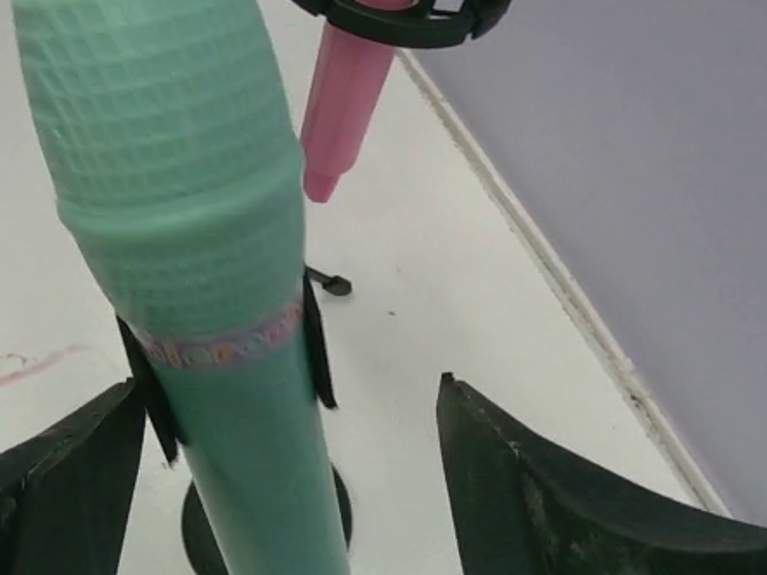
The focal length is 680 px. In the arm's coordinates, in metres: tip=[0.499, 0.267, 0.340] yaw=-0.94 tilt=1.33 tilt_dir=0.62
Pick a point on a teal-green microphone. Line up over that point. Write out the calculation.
Teal-green microphone: at (158, 99)
Going straight down, the gripper lands at: (290, 396)
Error right in the image ≈ -0.020 m
Error up in the image ≈ 0.018 m
Image right, in the arm's axes = (cos(yaw), sin(yaw)) = (cos(-0.94), sin(-0.94)) = (0.590, -0.808)
Image up, in the arm's axes = (-sin(yaw), cos(yaw)) = (0.808, 0.590)
Move = error right · image right + error up · image up = -0.020 · (0.590, -0.808) + 0.018 · (0.808, 0.590) = (0.003, 0.027) m
Goal = tip + move = (0.499, 0.267) + (0.003, 0.027) = (0.502, 0.294) m
Length of the move = √(0.003² + 0.027²) = 0.027 m
Lined up before moving (within 0.02 m)? 0.027 ≥ 0.02, so no
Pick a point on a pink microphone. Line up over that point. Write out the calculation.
Pink microphone: at (354, 64)
Going straight down, the gripper lands at: (290, 396)
Error right in the image ≈ 0.026 m
Error up in the image ≈ 0.170 m
Image right, in the arm's axes = (cos(yaw), sin(yaw)) = (cos(-0.94), sin(-0.94)) = (0.590, -0.808)
Image up, in the arm's axes = (-sin(yaw), cos(yaw)) = (0.808, 0.590)
Move = error right · image right + error up · image up = 0.026 · (0.590, -0.808) + 0.170 · (0.808, 0.590) = (0.153, 0.079) m
Goal = tip + move = (0.499, 0.267) + (0.153, 0.079) = (0.652, 0.346) m
Length of the move = √(0.153² + 0.079²) = 0.172 m
Lined up before moving (within 0.02 m)? 0.172 ≥ 0.02, so no
